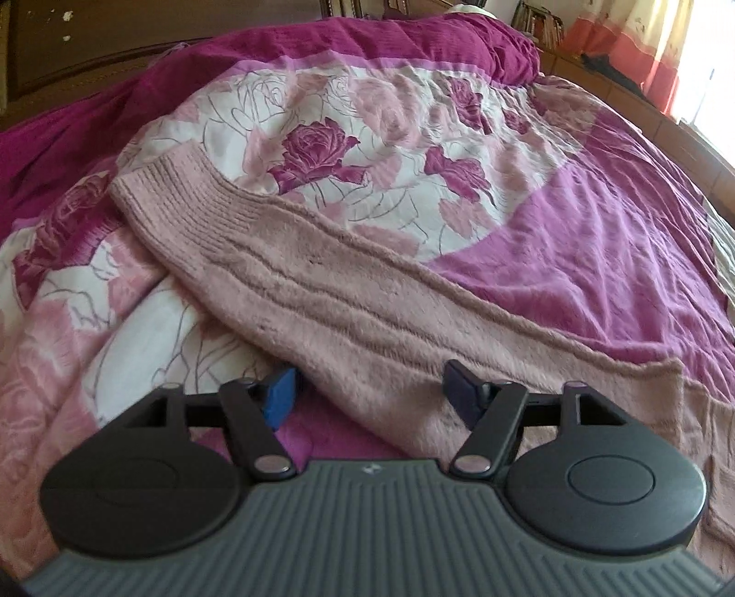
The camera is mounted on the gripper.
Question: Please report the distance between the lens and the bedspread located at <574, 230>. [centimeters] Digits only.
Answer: 34.6

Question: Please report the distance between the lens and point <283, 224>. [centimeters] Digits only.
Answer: 21.0

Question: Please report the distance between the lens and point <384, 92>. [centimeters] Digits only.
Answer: 35.1

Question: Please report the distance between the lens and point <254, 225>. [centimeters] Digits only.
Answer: 20.2

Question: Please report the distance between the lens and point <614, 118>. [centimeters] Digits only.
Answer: 75.7

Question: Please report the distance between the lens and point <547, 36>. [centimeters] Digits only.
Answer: 166.1

